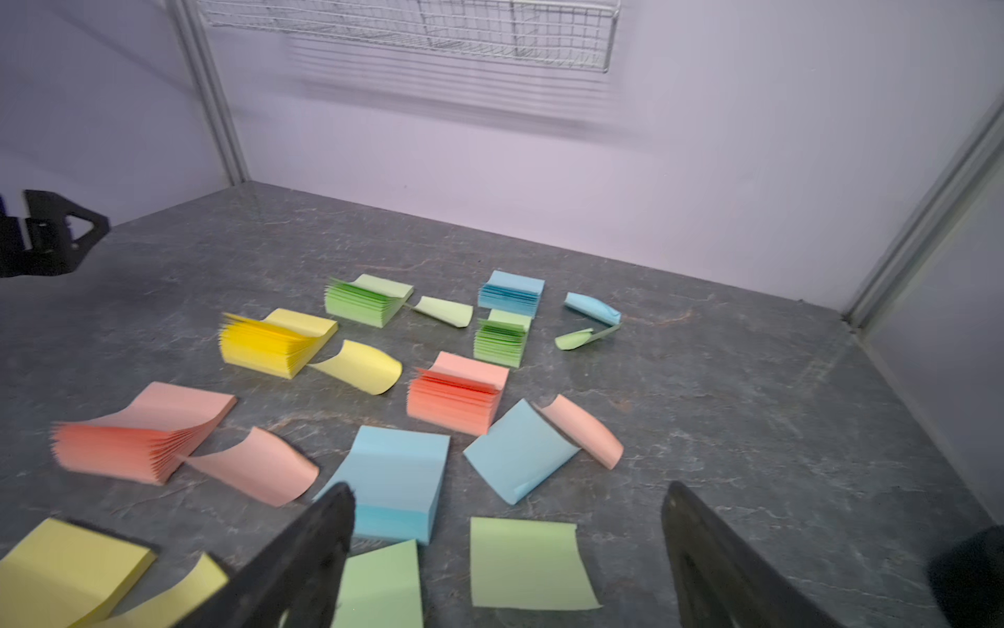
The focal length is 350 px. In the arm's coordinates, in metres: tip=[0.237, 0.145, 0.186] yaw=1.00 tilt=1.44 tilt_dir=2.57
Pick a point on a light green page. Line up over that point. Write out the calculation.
Light green page: at (530, 562)
Where the gripper would land: below the picture
Gap right in the picture ≈ 0.025 m
Gap up in the picture ≈ 0.058 m
Picture right, in the arm's axes = (cos(yaw), sin(yaw)) = (cos(1.00), sin(1.00)) = (0.540, 0.841)
Picture up, in the arm's axes = (-sin(yaw), cos(yaw)) = (-0.841, 0.540)
Move = gap right × picture right + gap up × picture up = 0.025 × (0.540, 0.841) + 0.058 × (-0.841, 0.540) = (-0.035, 0.052) m
Target = tip + move = (0.237, 0.145) + (-0.035, 0.052) = (0.202, 0.197) m
Length of the move = √((-0.035)² + 0.052²) = 0.063 m
Lined up to begin with (within 0.02 m)? 0.063 ≥ 0.02, so no
